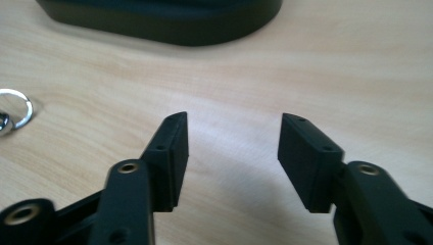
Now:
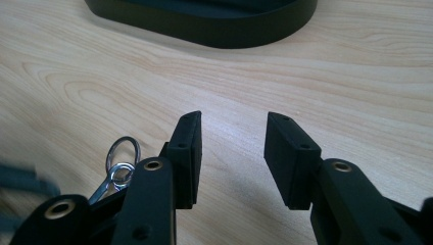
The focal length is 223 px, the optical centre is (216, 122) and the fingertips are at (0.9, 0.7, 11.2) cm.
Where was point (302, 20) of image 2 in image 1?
[272, 12]
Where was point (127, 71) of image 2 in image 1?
[94, 79]
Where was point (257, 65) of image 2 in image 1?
[231, 61]
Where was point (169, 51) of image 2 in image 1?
[137, 54]
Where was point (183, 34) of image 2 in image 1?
[152, 35]
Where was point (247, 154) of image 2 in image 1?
[228, 154]
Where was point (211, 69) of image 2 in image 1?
[184, 69]
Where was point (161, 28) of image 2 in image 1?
[129, 30]
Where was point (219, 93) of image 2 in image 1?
[194, 93]
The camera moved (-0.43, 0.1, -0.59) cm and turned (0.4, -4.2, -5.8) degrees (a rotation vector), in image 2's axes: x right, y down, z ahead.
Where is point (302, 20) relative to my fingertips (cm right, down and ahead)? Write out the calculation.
Same point in image 1: (272, 12)
Lens distortion: small
With the camera's turn undone = (272, 12) rotated by (-0.4, 4.2, 5.8) degrees = (301, 19)
Disparity in x = 301 - 302 = -1 px, too small to triangulate
Depth by eye ≈ 19.4 cm
Right of the camera = (x - centre x) · depth / focal length = (302 - 216) · 19.4 / 223 = 7.5 cm
Down from the camera = (y - centre y) · depth / focal length = (20 - 122) · 19.4 / 223 = -8.9 cm
From the fingertips = (right, down, depth) - fingertips = (7.5, -8.9, 19.4) - (0.9, 0.7, 11.2) = (6.6, -9.6, 8.2) cm
Between the fingers? no
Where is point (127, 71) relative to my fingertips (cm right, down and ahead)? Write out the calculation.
Same point in image 1: (94, 79)
Lens distortion: small
With the camera's turn undone = (94, 79) rotated by (-0.4, 4.2, 5.8) degrees = (119, 71)
Disparity in x = 119 - 127 = -8 px, too small to triangulate
Depth by eye ≈ 20.1 cm
Right of the camera = (x - centre x) · depth / focal length = (127 - 216) · 20.1 / 223 = -8.0 cm
Down from the camera = (y - centre y) · depth / focal length = (71 - 122) · 20.1 / 223 = -4.6 cm
From the fingertips = (right, down, depth) - fingertips = (-8.0, -4.6, 20.1) - (0.9, 0.7, 11.2) = (-8.9, -5.3, 8.9) cm
Between the fingers? no
